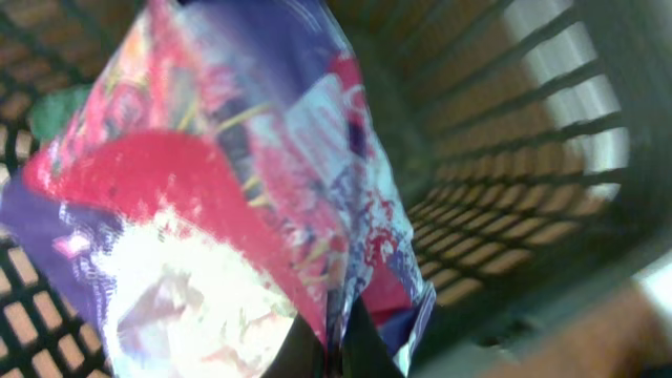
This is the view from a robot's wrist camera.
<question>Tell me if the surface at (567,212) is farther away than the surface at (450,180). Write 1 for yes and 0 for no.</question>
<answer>0</answer>
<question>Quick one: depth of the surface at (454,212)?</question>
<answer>around 0.325m</answer>
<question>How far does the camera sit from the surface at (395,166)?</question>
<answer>around 0.410m</answer>
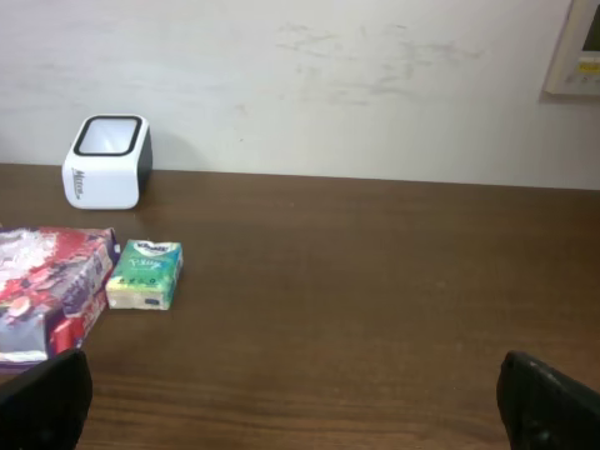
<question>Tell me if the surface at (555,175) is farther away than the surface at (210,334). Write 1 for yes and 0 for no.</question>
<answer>1</answer>
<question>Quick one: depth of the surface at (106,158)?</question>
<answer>around 0.489m</answer>
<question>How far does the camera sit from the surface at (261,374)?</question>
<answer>around 0.299m</answer>
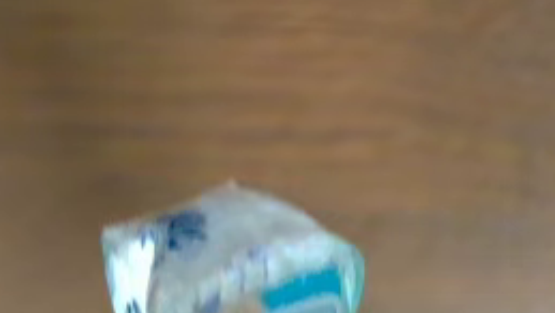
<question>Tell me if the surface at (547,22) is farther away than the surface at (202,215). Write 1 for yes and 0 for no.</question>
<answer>1</answer>
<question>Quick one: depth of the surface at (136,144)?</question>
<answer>around 0.203m</answer>
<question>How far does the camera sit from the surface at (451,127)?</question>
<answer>around 0.206m</answer>
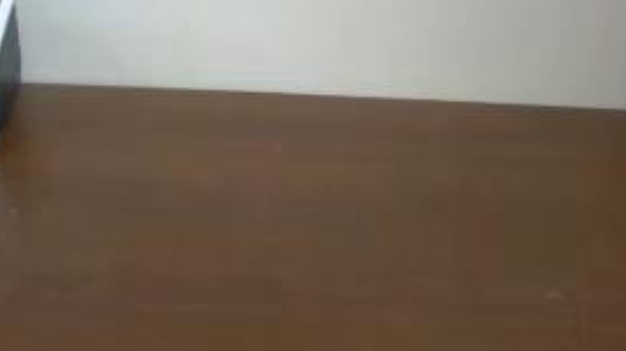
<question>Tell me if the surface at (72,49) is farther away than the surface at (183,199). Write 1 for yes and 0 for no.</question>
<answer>1</answer>
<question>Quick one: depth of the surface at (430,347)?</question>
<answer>around 0.369m</answer>
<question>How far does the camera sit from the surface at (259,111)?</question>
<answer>around 0.605m</answer>
